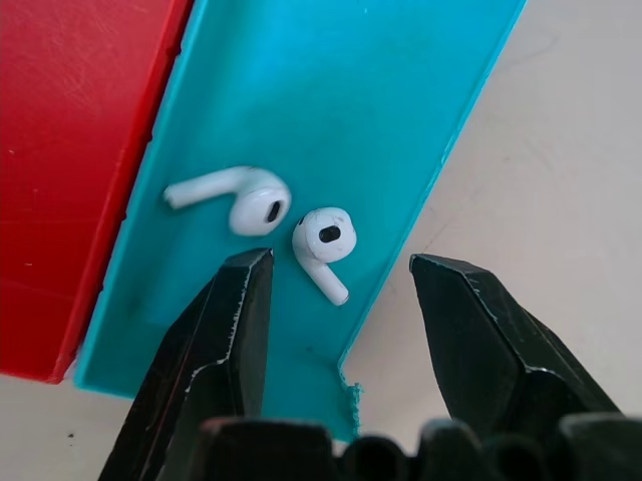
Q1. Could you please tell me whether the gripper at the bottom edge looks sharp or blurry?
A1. The nearest part of the gripper at the bottom edge looks blurry.

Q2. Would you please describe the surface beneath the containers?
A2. A plain, pale, off-white surface.

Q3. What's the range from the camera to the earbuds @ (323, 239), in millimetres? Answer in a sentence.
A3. The earbuds @ (323, 239) appear at a camera distance of 110 millimetres.

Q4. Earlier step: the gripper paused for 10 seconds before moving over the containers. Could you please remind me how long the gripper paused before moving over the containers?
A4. The gripper paused for 10 seconds.

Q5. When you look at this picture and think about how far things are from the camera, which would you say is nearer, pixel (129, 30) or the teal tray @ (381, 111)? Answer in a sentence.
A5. Measured from the camera, the closer of pixel (129, 30) and the teal tray @ (381, 111) is pixel (129, 30).

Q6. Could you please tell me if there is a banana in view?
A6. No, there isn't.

